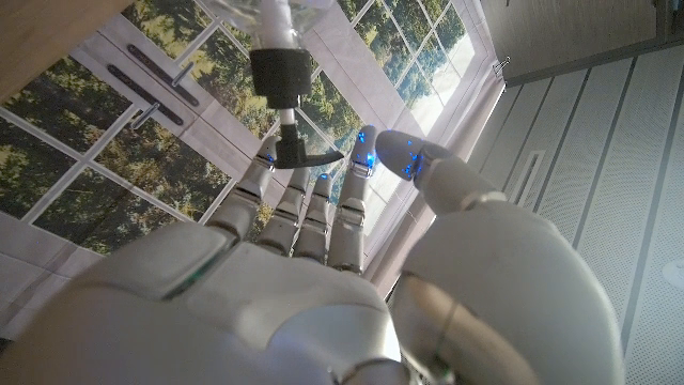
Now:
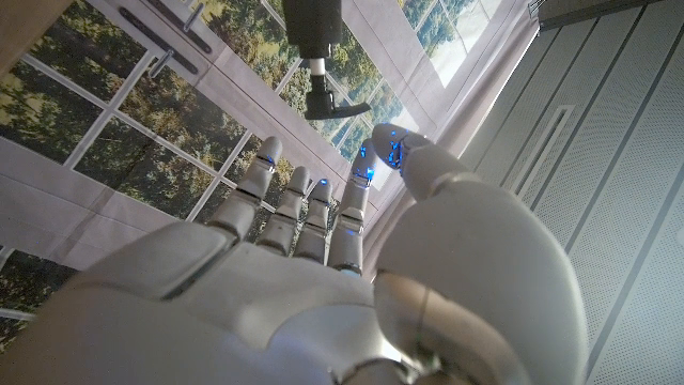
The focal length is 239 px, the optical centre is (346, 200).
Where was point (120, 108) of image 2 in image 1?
[96, 159]
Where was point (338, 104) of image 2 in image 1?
[323, 152]
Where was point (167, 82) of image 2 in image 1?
[150, 133]
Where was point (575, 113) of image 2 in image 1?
[547, 157]
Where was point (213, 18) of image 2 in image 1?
[202, 75]
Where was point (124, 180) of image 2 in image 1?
[90, 234]
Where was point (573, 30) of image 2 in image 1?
[533, 87]
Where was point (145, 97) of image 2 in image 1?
[125, 148]
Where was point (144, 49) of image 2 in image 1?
[129, 102]
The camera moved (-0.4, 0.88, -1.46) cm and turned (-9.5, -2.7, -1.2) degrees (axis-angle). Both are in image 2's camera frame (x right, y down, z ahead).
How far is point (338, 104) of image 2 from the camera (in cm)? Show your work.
In image 1: (323, 152)
Lens distortion: small
Without the rotation = (323, 152) rotated by (9.5, 2.7, 1.2) degrees = (335, 109)
Disparity in y = 109 − 104 = 5 px, too small to triangulate
Estimated depth ≈ 61.7 cm
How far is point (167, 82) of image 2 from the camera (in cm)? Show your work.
In image 1: (150, 133)
Lens distortion: small, but non-square pixels can throw off triangulation
Estimated depth ≈ 44.3 cm
